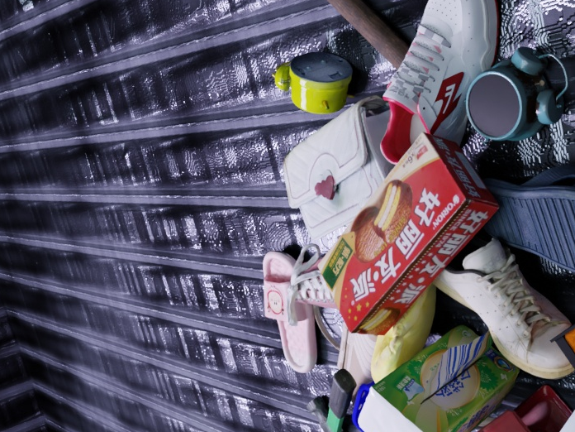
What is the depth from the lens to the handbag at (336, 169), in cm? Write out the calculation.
Opposite edges: (286, 190), (389, 114)
Real span parallel to the image plane ≈ 17.3 cm
Span in pixels = sqrt((389 - 286)^2 + (190 - 114)^2) = 128 px
Focal length ≈ 760 px
Depth = focal length * real span / span in pixels = 760 * 17.3 / 128 = 102.7 cm
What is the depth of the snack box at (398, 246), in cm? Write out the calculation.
Opposite edges: (469, 162), (337, 308)
Real span parallel to the image plane ≈ 23.3 cm
Span in pixels = sqrt((469 - 337)^2 + (308 - 162)^2) = 197 px
Depth = focal length * real span / span in pixels = 760 * 23.3 / 197 = 89.9 cm
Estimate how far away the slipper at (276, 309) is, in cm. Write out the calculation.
Opposite edges: (268, 252), (309, 372)
Real span parallel to the image plane ≈ 21.3 cm
Span in pixels = sqrt((309 - 268)^2 + (372 - 252)^2) = 127 px
Depth = focal length * real span / span in pixels = 760 * 21.3 / 127 = 127.5 cm
